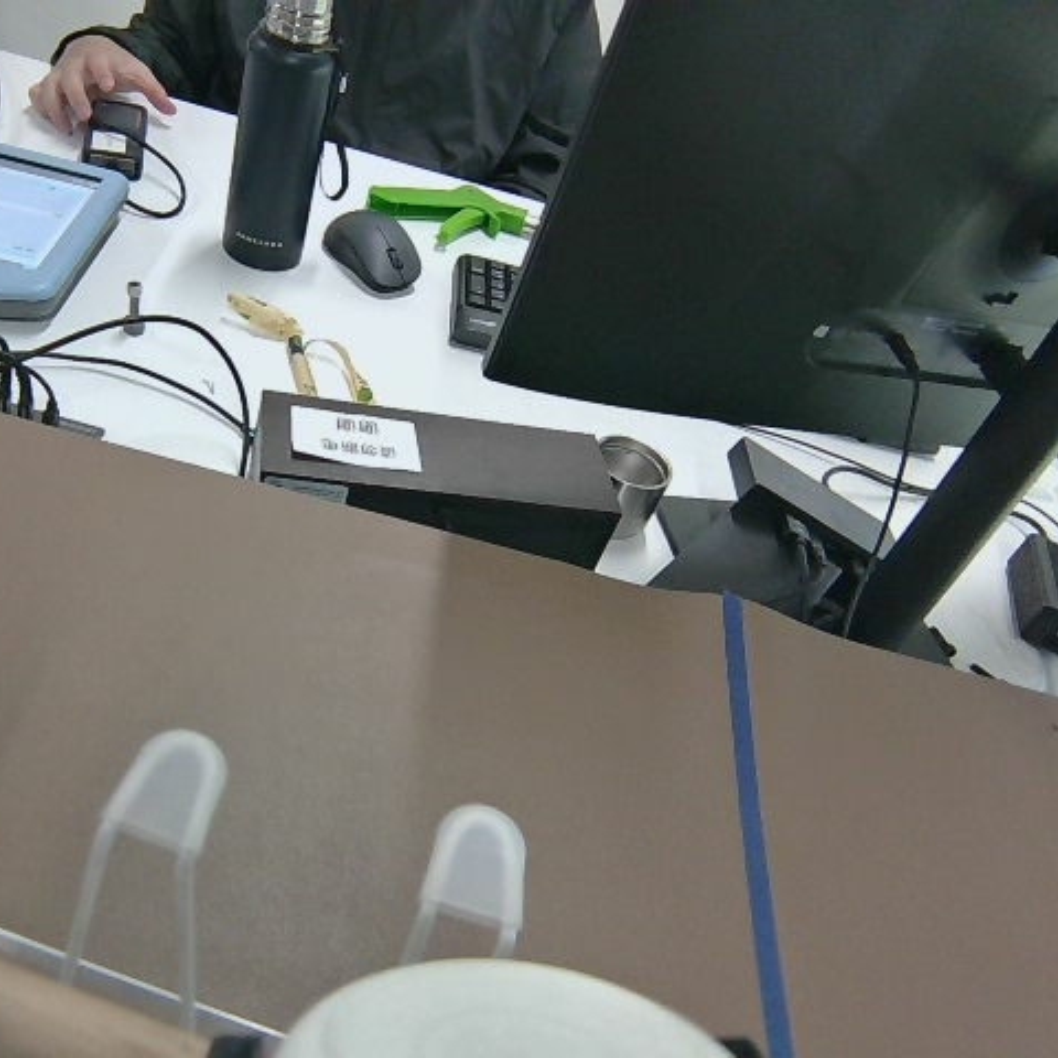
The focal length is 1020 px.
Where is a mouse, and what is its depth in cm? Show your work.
Location: (371, 250)
Edge pixels: (340, 215), (413, 289)
Span in the image = sqrt((413 - 340)**2 + (289 - 215)**2) = 104 px
Real span ~ 9.6 cm
Depth = focal length * real span / span in the image = 1020 * 9.6 / 104 = 94.2 cm
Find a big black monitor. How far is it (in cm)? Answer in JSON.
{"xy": [785, 199], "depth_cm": 50.7}
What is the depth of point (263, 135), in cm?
80.5
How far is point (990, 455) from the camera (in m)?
0.550
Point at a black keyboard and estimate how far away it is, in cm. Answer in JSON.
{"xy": [483, 303], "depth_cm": 88.7}
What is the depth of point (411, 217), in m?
1.017
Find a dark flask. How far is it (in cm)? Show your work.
Location: (276, 133)
Edge pixels: (235, 127), (323, 138)
Span in the image = sqrt((323 - 235)**2 + (138 - 127)**2) = 89 px
Real span ~ 7.0 cm
Depth = focal length * real span / span in the image = 1020 * 7.0 / 89 = 80.2 cm
